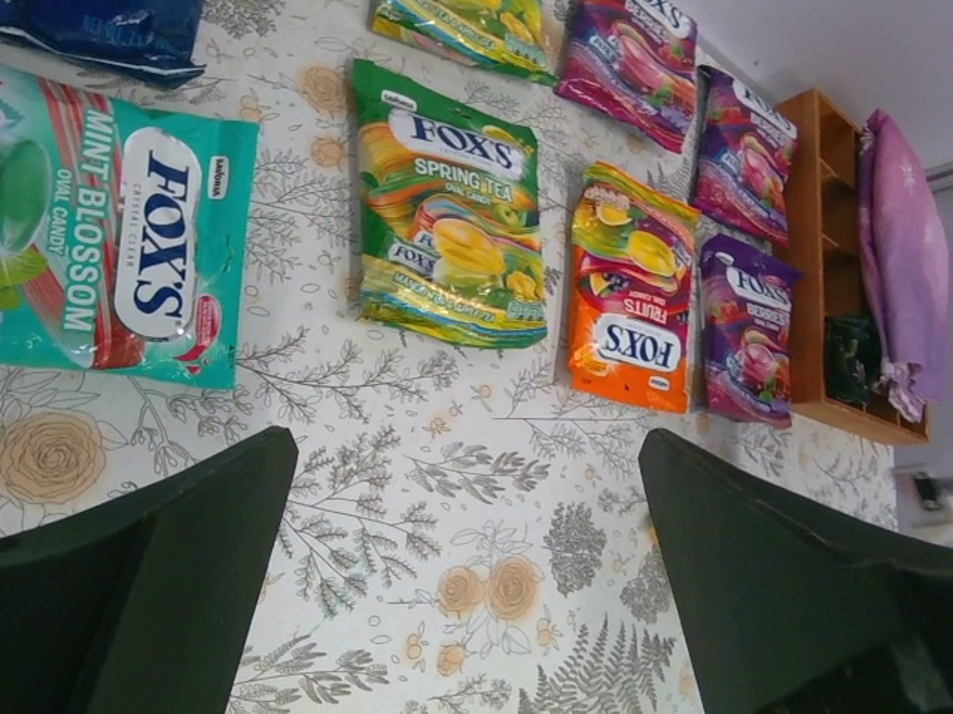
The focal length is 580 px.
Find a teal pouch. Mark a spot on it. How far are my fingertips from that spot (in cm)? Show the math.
Where the fingertips would meet: pixel (465, 437), depth ≈ 14.9 cm
Teal pouch: pixel (124, 197), depth ≈ 24.9 cm
Forward = object depth - fingertip depth = 24.9 - 14.9 = 10.0 cm
Right of the fingertips ≈ -15.1 cm
Down from the fingertips ≈ -9.2 cm
Distance = √(forward² + right² + down²) = √(10.0² + (-15.1)² + (-9.2)²) = 20.3 cm
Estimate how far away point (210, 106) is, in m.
0.299
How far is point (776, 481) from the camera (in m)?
0.563
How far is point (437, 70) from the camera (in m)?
0.386
